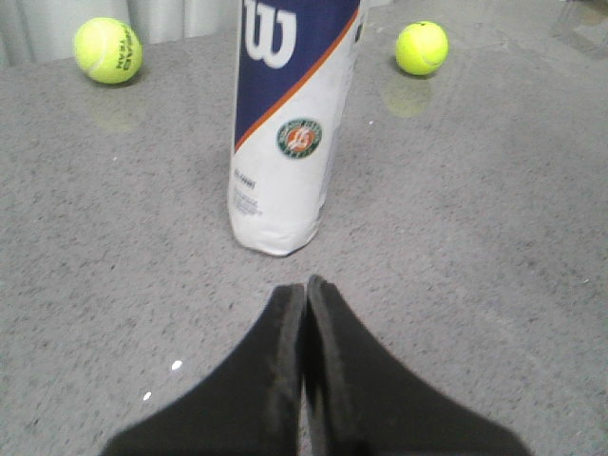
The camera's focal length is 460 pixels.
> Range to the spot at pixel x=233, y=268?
34.2 cm.
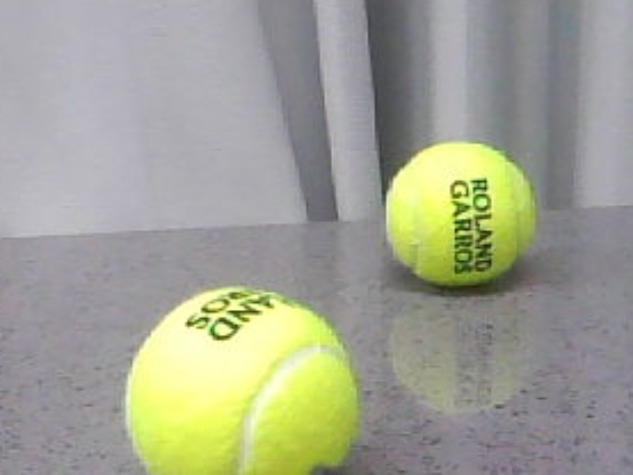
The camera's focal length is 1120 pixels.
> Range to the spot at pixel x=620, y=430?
37.2 cm.
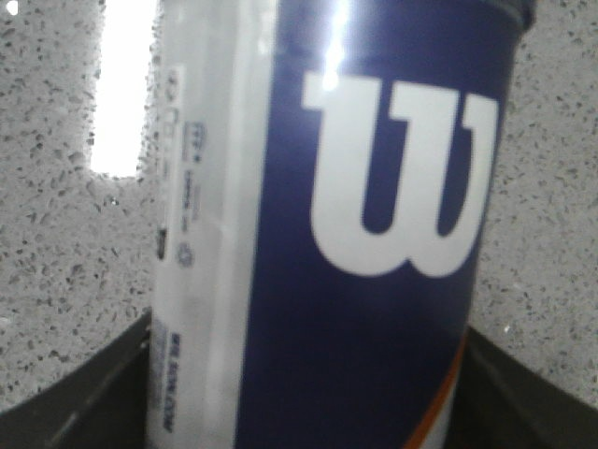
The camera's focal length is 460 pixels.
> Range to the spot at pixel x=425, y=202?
7.1 cm.
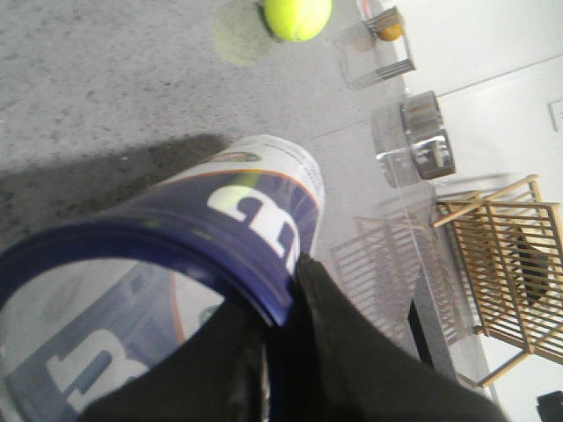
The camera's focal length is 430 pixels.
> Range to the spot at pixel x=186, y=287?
16.0 cm.
